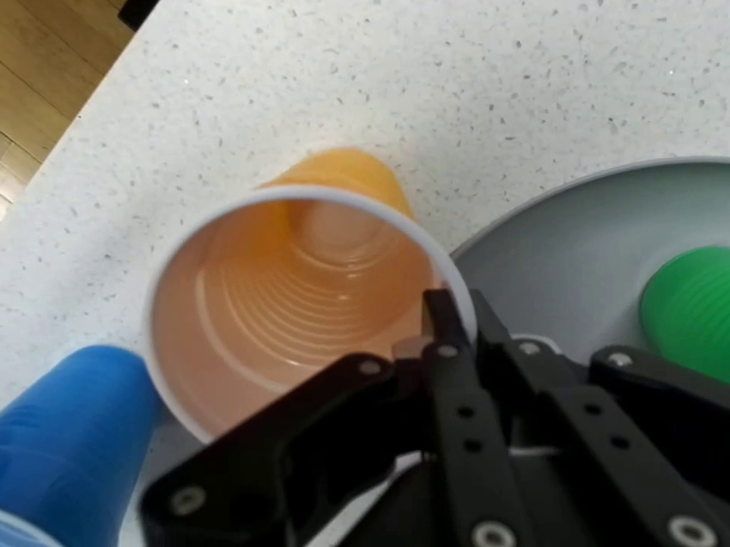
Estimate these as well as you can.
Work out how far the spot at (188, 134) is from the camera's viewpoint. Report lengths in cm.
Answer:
24.4 centimeters
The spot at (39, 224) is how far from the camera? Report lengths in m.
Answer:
0.262 meters
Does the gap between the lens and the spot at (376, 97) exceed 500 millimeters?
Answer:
no
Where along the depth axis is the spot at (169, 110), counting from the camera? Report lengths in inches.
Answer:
9.5 inches
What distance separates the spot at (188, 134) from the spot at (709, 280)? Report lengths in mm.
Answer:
229 millimeters
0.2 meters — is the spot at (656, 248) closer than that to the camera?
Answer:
no
